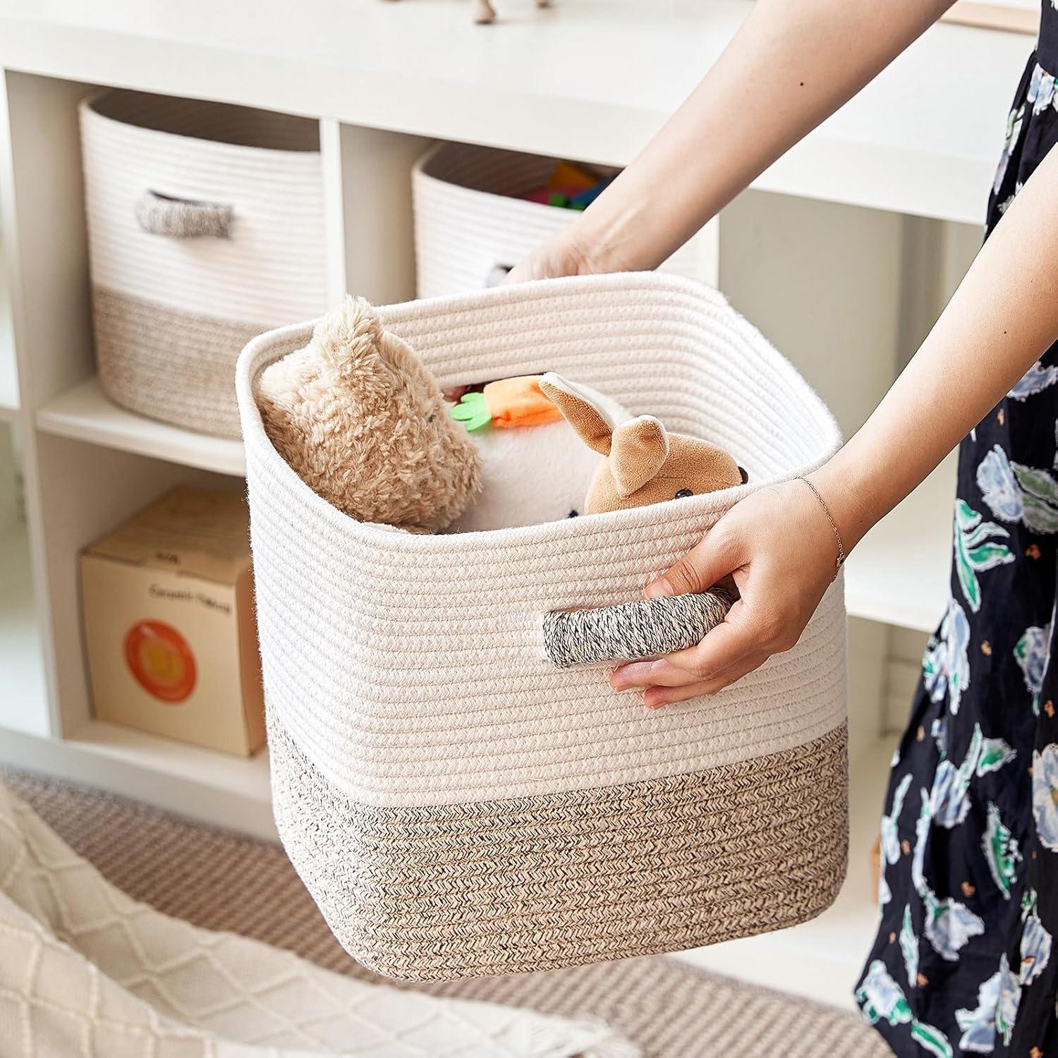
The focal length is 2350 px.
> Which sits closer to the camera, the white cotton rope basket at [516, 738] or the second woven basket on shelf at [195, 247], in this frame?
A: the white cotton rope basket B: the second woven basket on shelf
A
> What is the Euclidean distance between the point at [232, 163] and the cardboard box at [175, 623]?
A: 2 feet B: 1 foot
A
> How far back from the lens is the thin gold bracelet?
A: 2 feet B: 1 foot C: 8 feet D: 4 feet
D
